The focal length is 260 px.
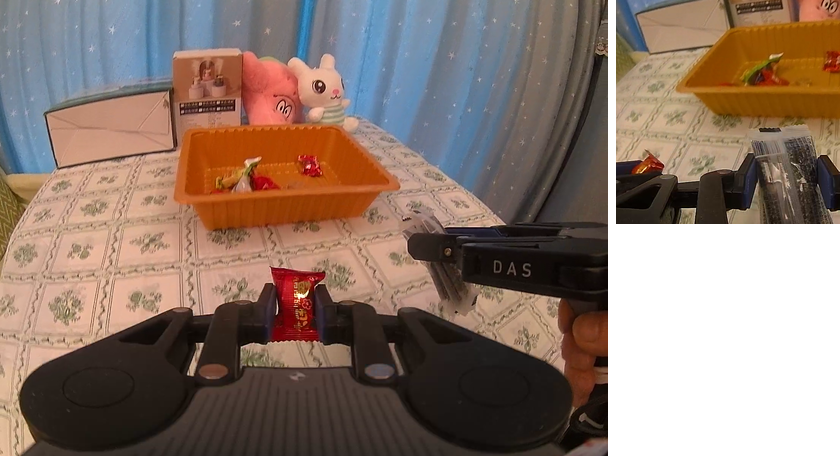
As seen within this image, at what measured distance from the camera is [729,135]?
0.370 m

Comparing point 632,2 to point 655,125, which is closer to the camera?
point 655,125

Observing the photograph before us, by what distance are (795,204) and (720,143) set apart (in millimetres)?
248

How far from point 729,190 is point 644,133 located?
1.223 feet

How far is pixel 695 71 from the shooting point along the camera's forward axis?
40.2 centimetres

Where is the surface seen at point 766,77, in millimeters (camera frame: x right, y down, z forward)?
(59, -54, 404)

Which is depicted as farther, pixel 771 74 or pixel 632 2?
pixel 632 2

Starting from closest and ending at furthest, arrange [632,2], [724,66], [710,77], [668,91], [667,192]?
[667,192]
[710,77]
[724,66]
[668,91]
[632,2]

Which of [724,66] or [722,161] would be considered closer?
[722,161]

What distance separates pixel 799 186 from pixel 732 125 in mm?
265

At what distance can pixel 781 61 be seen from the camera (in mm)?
478

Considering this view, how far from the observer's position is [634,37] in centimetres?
146.9

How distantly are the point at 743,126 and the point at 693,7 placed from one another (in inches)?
14.11

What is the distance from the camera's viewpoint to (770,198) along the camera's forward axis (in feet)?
0.402

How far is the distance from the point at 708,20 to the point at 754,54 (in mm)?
173

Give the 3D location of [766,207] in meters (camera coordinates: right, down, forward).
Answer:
(0.017, 0.047, 0.122)

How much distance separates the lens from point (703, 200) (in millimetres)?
79

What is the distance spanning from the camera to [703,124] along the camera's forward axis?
40.8 cm

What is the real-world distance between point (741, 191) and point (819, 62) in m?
0.399

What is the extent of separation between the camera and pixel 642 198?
0.279 feet

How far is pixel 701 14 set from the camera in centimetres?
59.4

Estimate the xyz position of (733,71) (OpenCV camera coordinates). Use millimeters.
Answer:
(9, -75, 484)

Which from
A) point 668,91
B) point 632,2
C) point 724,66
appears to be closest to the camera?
point 724,66
